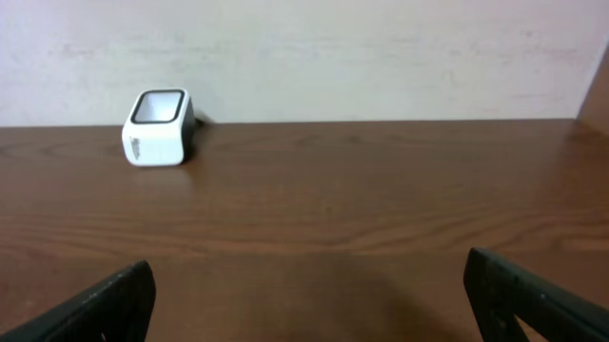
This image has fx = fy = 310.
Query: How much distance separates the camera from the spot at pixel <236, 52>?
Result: Approx. 20.9 in.
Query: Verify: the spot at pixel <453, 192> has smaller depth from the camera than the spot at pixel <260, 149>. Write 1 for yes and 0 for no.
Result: 1
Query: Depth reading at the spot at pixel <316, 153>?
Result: Approx. 19.8 in.
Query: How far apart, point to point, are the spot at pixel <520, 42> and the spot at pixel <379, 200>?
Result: Approx. 15.9 in.
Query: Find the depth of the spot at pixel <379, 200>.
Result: Approx. 15.6 in.
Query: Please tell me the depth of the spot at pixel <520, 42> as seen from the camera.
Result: Approx. 20.8 in.
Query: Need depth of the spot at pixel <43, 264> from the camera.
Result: Approx. 12.3 in.
